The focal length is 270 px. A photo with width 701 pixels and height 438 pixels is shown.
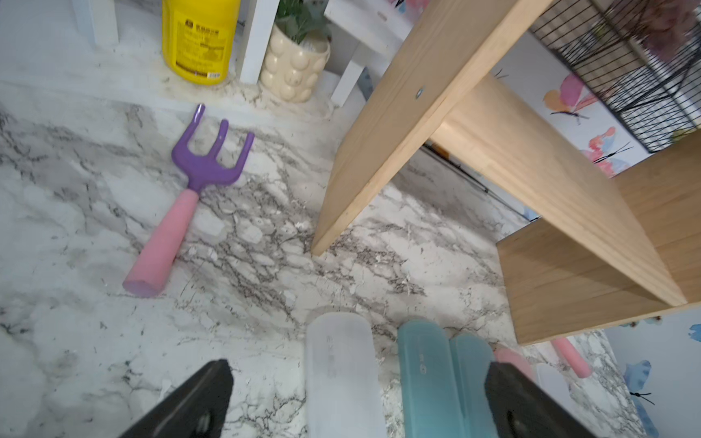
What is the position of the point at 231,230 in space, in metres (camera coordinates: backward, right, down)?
(-0.299, -0.128, 0.012)

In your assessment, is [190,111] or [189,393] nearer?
[189,393]

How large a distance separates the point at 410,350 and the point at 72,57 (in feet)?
1.558

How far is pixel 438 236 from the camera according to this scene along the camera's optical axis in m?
0.475

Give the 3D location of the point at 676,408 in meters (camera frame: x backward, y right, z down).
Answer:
(-0.520, 0.651, 0.352)

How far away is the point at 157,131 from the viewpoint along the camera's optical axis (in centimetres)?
31.0

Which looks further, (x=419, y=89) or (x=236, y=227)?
(x=236, y=227)

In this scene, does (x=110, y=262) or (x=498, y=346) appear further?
(x=498, y=346)

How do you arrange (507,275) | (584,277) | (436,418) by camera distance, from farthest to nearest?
(507,275) → (584,277) → (436,418)

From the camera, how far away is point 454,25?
19.8 cm

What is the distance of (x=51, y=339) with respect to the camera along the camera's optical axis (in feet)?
0.649

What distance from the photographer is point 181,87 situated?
1.120ft

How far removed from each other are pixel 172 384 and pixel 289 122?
32.6cm

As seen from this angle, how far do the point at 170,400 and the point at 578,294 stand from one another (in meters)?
0.488

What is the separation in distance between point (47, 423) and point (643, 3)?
64.8cm

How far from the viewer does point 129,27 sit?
1.130ft

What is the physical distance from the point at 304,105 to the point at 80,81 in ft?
0.839

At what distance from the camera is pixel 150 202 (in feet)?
0.890

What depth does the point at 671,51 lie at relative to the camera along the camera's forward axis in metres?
0.331

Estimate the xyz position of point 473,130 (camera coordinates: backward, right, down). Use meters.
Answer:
(-0.201, 0.092, -0.062)

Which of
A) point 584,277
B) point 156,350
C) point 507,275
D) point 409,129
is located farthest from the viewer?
point 507,275

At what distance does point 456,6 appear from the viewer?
213 millimetres

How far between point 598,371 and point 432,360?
454 mm
